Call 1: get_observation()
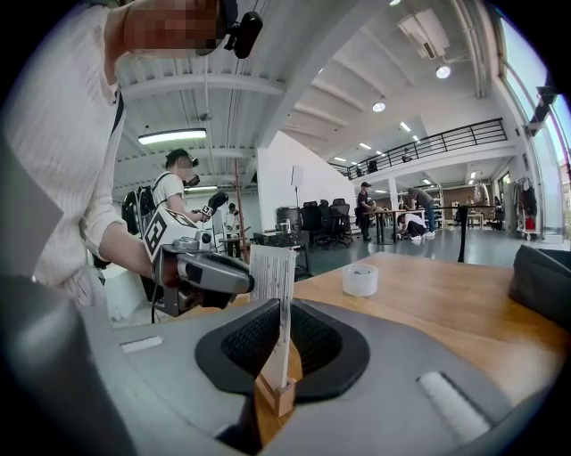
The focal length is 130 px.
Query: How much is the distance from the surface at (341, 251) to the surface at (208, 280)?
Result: ~8.8 feet
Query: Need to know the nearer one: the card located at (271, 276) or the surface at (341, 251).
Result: the card located at (271, 276)
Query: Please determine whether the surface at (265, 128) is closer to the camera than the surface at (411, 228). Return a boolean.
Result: true
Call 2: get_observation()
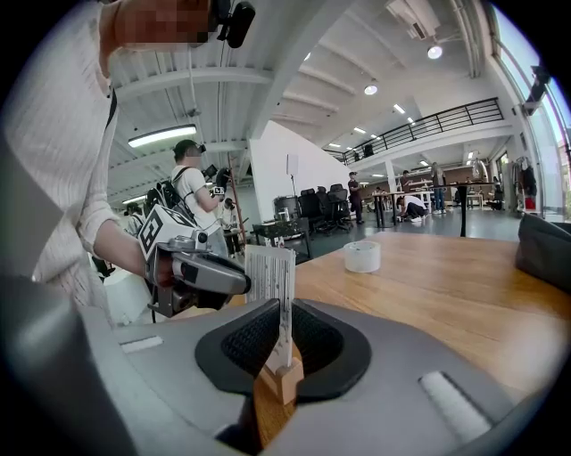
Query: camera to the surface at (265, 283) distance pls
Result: ~0.4 feet
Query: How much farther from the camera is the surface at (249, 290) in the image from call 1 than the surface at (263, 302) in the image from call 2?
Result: 0.1 feet
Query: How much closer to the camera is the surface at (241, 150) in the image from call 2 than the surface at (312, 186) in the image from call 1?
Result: 2.2 feet
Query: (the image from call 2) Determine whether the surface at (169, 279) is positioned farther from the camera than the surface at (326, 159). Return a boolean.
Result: false
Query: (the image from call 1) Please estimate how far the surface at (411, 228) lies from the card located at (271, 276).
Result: ~12.4 feet
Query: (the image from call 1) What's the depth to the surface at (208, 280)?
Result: ~0.4 feet
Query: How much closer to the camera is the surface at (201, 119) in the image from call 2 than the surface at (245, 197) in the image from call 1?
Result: 8.0 feet
